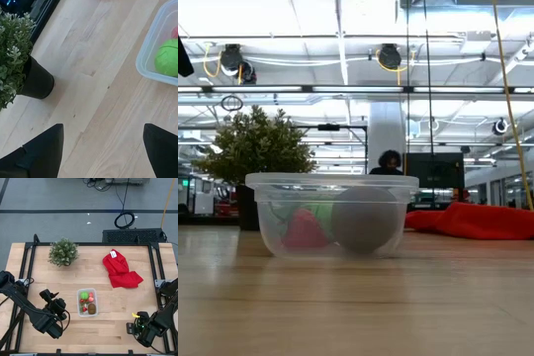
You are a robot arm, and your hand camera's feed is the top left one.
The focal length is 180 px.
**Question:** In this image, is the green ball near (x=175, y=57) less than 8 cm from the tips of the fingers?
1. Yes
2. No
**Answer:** 2

